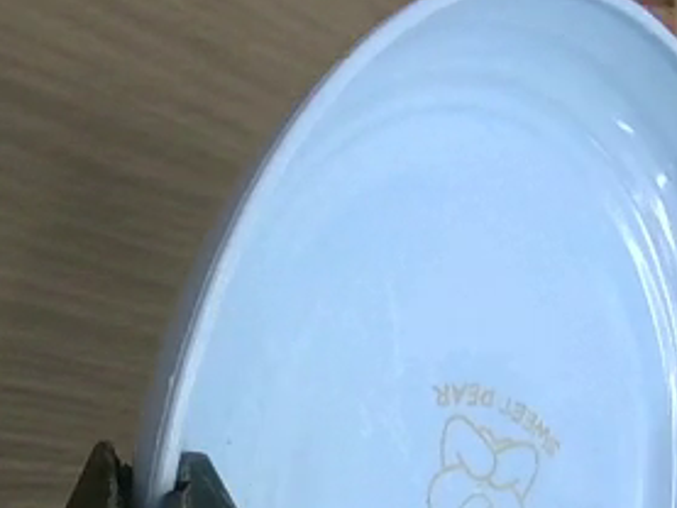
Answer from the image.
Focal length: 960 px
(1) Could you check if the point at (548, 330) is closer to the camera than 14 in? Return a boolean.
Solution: true
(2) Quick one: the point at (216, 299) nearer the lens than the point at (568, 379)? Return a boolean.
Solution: true
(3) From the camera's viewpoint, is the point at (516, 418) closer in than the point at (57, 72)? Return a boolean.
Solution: true
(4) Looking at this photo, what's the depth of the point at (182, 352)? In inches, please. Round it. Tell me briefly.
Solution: Roughly 5 in.
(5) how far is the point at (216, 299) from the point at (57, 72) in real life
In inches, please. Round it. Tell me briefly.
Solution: 8 in or so.
